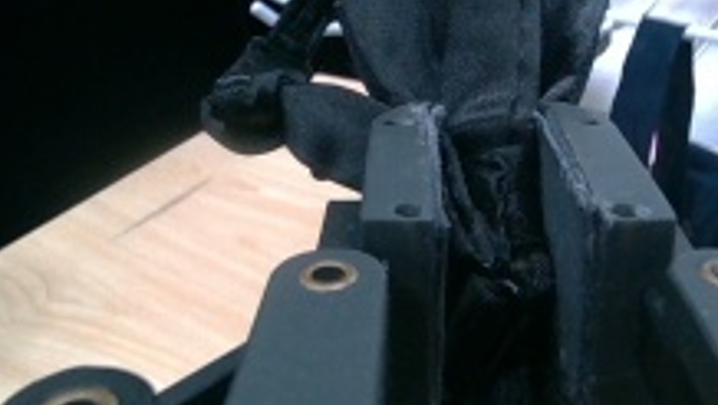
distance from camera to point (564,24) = 12 centimeters
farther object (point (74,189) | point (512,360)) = point (74,189)
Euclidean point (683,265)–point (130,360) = 41 centimeters
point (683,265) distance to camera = 7 centimeters
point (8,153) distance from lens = 115 centimeters
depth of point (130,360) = 44 centimeters
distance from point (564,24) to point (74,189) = 124 centimeters
